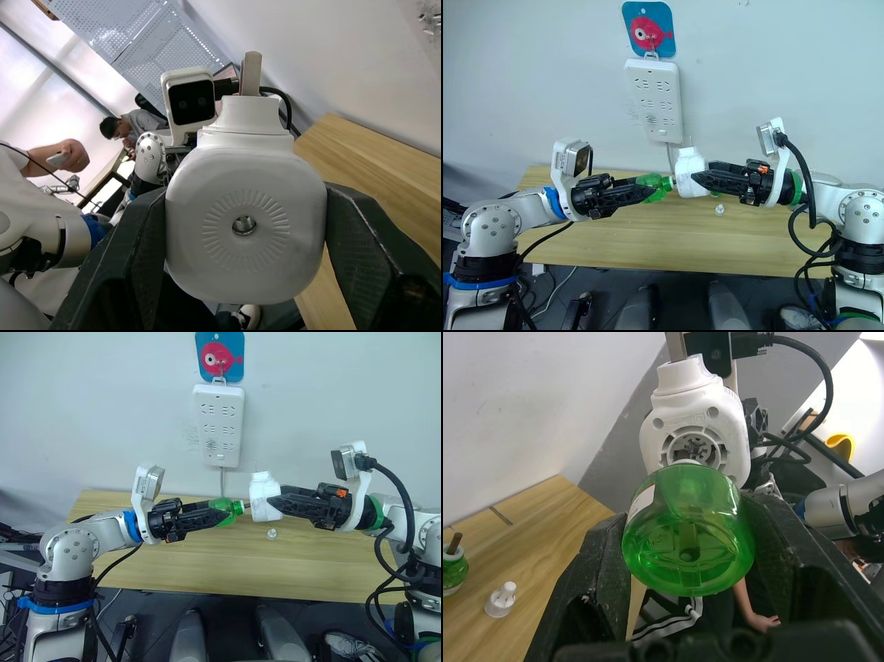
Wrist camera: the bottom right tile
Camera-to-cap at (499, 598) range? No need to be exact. 278 mm
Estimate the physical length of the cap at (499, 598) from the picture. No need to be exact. 41 mm
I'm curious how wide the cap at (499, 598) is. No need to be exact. 26 mm
